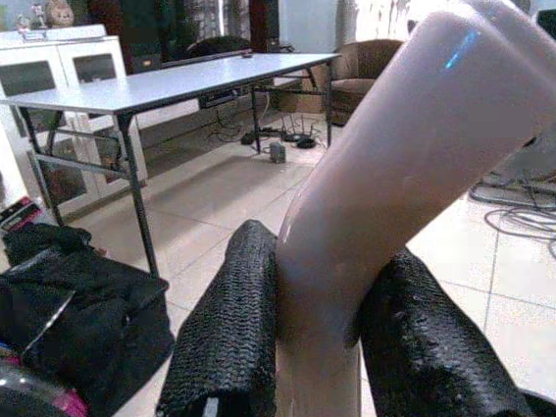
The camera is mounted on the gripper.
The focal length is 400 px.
Question: Estimate the distance from the camera to pixel (382, 222). Give it in m.
Answer: 0.066

Question: In this picture, how far from the camera is pixel (340, 206)? Give it in m.
Answer: 0.068

Question: Camera distance of pixel (363, 171)? Give it in m.
Answer: 0.066

Question: Can you tell me which is farther away, pixel (83, 391) or pixel (349, 278)?
Answer: pixel (83, 391)

Question: Report the depth value at pixel (490, 142). Give it in m.
Answer: 0.061

Question: Estimate the camera's range to pixel (103, 399). Give it in m.
Answer: 0.952

